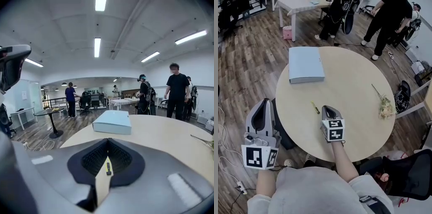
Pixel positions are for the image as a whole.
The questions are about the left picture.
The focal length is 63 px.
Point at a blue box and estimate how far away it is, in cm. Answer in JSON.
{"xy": [113, 122], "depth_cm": 37.4}
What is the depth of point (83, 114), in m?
3.317
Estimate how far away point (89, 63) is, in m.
3.552
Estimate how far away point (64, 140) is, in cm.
124.8
